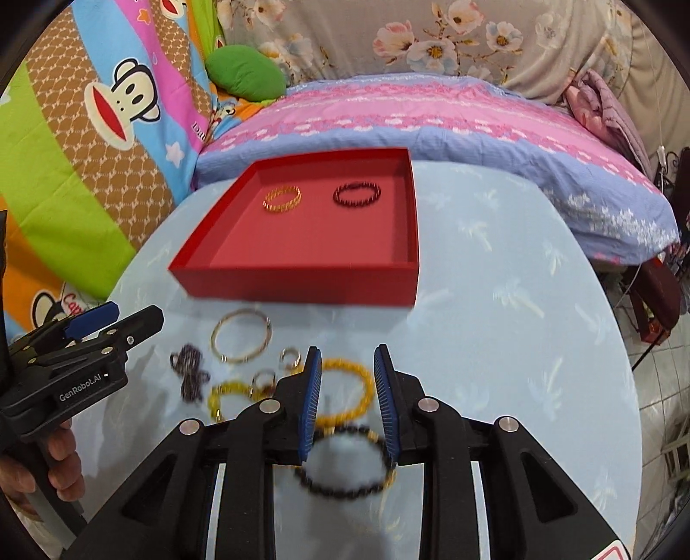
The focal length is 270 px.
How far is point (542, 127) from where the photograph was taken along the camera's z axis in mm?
479

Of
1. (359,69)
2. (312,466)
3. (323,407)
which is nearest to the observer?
(312,466)

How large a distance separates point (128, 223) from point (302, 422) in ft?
1.578

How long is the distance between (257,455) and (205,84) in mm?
915

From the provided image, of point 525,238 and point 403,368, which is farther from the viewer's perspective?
point 525,238

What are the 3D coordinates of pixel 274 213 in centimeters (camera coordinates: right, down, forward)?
(-9.8, -10.5, 34.6)

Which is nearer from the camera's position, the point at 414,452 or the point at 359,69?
the point at 414,452

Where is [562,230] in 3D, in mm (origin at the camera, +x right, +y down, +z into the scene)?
(283, -78, 259)

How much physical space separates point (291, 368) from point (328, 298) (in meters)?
0.066

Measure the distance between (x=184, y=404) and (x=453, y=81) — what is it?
1.226 metres

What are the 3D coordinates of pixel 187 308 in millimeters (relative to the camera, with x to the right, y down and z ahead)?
(-176, 20, 259)

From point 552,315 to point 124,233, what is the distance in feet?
1.981

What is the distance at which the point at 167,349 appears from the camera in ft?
0.745

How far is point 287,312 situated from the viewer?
23.7 centimetres

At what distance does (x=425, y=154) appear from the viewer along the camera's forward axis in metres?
0.415

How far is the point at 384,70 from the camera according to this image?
85.9 centimetres

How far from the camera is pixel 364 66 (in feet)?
2.803

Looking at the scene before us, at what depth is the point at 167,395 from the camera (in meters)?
0.195

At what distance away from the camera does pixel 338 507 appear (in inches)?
5.18

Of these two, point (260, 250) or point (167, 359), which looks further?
point (260, 250)

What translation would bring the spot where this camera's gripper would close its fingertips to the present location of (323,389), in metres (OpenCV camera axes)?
(-0.018, 0.037, 0.059)

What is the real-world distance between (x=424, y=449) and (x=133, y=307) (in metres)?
0.372

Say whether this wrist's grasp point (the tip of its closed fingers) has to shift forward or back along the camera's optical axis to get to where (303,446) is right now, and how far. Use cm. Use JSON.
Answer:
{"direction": "back", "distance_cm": 6.2}

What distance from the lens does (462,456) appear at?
5.4 centimetres

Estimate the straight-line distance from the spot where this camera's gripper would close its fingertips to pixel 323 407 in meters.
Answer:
0.072

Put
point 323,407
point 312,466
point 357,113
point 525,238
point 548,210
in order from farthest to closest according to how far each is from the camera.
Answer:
1. point 357,113
2. point 548,210
3. point 525,238
4. point 323,407
5. point 312,466

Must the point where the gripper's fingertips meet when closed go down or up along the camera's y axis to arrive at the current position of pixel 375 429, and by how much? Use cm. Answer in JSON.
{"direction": "down", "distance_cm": 5.9}
